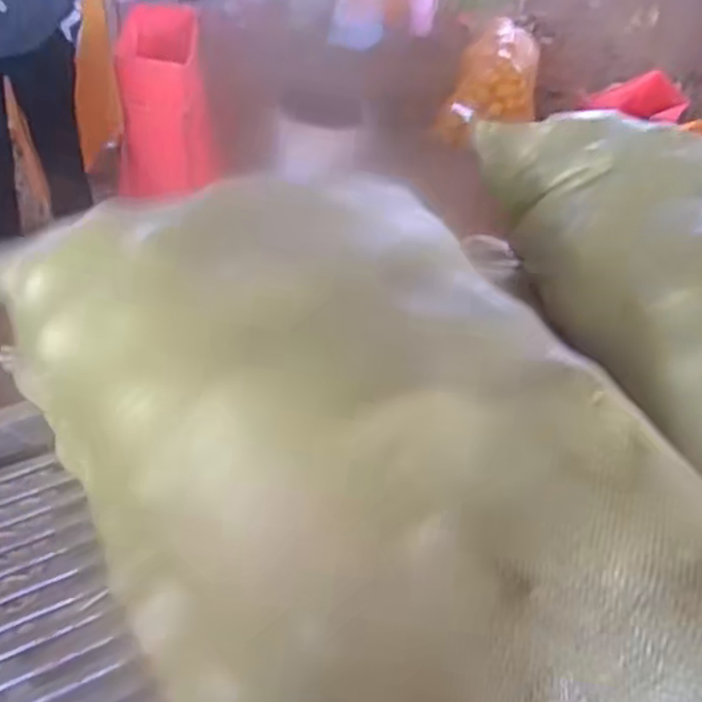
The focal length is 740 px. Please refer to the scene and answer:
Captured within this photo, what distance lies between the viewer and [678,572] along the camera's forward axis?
0.423 meters

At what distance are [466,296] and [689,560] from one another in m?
0.226

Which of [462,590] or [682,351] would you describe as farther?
[682,351]

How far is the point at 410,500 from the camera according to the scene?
0.426 m

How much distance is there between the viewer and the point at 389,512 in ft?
1.403

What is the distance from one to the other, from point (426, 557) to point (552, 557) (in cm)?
7.3

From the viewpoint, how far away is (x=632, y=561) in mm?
427

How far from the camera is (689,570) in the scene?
42.2 cm

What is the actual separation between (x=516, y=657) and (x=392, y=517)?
0.105 meters

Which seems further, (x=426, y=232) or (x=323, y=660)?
(x=426, y=232)

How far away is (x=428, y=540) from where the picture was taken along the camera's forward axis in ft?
1.375

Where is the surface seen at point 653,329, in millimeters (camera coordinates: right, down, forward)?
(254, -11, 643)

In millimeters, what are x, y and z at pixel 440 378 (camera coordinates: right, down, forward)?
(54, 21, 459)

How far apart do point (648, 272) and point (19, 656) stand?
0.705 m

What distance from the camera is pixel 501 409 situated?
1.486ft

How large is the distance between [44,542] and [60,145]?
53.10 inches

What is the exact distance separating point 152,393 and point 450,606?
0.837ft

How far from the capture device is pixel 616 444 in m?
0.462

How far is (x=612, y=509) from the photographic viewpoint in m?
0.439

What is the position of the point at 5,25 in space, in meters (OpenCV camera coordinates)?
(-0.710, -0.644, 1.638)
